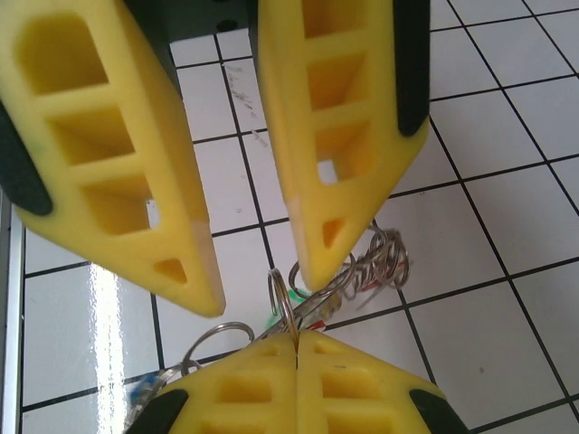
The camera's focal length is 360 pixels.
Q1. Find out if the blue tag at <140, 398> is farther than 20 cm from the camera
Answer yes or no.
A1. yes

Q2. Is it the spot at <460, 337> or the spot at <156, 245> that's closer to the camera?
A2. the spot at <156, 245>

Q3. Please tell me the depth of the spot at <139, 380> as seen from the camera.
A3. about 26.5 cm

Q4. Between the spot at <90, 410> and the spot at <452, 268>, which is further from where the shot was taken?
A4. the spot at <452, 268>

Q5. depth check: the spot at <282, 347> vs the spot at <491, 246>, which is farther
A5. the spot at <491, 246>

